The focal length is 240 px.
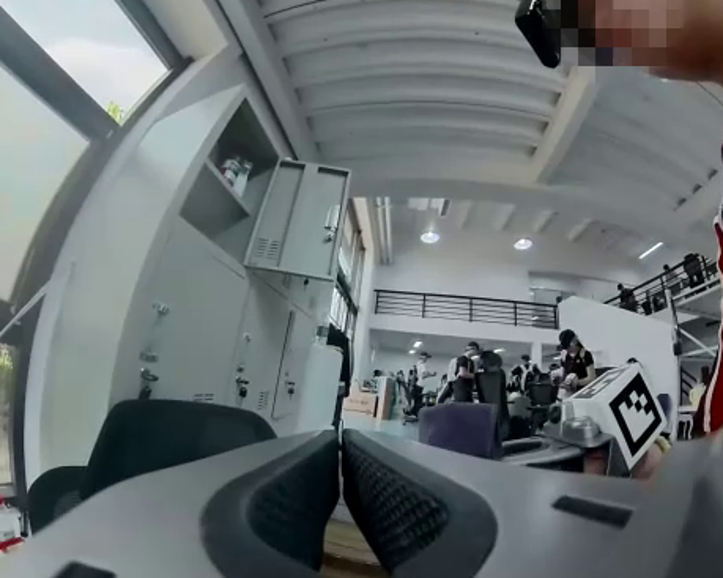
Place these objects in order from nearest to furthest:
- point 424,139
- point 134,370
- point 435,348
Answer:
point 134,370 → point 424,139 → point 435,348

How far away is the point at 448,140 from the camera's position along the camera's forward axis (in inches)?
70.35

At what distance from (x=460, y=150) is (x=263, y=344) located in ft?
6.939

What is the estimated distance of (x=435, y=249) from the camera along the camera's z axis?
6297mm

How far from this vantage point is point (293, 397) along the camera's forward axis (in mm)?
977

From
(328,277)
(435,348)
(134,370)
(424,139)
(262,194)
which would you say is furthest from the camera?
(435,348)

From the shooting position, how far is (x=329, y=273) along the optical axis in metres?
0.686

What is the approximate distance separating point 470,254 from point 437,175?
4819mm

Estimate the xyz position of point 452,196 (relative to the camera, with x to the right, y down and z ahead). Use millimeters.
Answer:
(805, -825, 2009)

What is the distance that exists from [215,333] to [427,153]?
2.122m

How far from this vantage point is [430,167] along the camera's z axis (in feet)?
6.245

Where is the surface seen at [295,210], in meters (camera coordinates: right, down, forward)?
(-0.208, -0.255, 0.732)

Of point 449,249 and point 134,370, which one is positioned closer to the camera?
point 134,370

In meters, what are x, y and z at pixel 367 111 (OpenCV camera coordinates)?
(0.066, -1.371, 1.636)

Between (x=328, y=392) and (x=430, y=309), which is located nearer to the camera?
(x=328, y=392)

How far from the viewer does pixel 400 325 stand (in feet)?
19.596

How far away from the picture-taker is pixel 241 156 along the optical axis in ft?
2.392

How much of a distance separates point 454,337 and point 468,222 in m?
3.072

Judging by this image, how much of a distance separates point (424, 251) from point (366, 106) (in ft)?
16.527

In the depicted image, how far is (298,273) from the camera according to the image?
0.660 metres

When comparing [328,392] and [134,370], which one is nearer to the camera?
[134,370]

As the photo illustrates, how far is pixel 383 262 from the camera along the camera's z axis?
643.2 cm

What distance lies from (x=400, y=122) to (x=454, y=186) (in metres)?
0.674
